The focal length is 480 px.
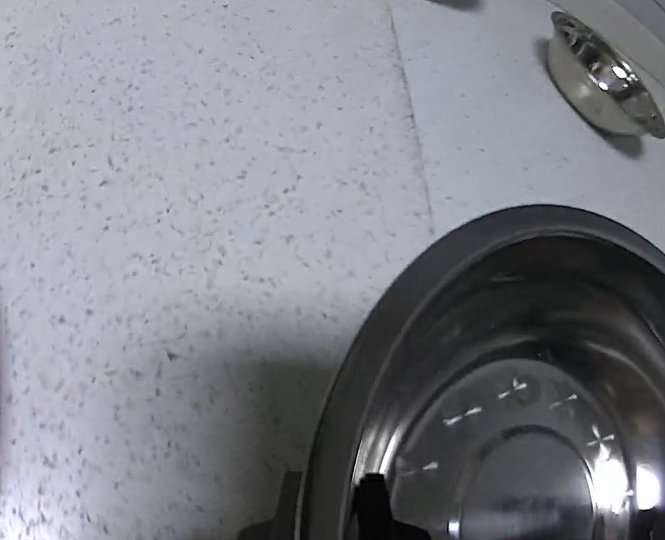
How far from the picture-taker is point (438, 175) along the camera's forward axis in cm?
20.6

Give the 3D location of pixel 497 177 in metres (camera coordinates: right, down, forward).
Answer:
(0.080, -0.048, 0.224)

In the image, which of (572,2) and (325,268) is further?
(572,2)

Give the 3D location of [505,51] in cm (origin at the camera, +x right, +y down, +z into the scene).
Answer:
(12.0, -16.1, 30.0)

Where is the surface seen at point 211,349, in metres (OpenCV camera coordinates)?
(-0.036, 0.023, 0.136)

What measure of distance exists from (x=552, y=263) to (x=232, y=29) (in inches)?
6.79

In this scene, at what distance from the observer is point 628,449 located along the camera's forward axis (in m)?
0.153

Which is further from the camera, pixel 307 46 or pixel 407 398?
pixel 307 46

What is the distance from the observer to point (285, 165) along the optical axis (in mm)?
176

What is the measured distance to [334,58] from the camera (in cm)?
21.8

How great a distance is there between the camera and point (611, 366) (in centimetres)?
15.8

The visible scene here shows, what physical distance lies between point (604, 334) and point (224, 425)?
0.455 ft

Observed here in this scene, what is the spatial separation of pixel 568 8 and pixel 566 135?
274 millimetres

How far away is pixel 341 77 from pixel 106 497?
19.5 centimetres

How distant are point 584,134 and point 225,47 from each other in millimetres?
243

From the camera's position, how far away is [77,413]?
11.3cm

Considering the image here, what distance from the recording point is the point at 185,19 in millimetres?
196

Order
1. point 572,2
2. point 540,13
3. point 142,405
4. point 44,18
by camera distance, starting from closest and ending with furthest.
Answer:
point 142,405, point 44,18, point 540,13, point 572,2

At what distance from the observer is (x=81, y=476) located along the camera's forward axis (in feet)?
0.347

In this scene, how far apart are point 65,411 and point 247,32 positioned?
18.1 centimetres

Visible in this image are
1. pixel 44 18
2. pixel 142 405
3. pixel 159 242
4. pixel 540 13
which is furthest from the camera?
pixel 540 13

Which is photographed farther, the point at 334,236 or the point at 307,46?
the point at 307,46

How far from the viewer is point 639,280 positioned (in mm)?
146
